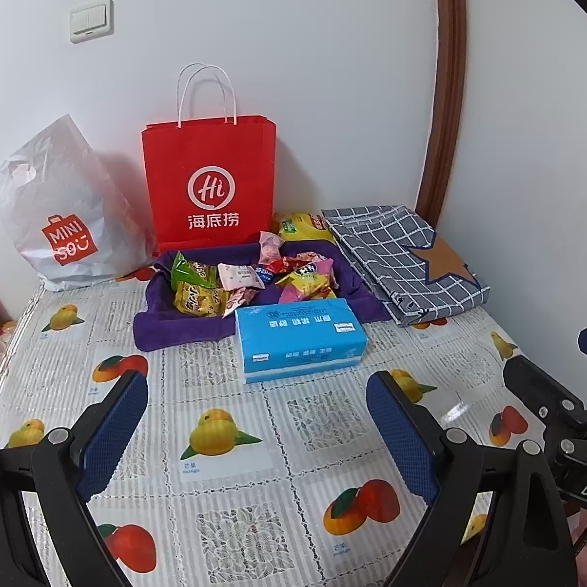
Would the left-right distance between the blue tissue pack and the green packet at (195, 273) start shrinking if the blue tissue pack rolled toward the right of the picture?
no
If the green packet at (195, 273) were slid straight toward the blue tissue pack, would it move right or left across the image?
right
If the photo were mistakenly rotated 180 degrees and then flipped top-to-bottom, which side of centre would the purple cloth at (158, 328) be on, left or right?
right
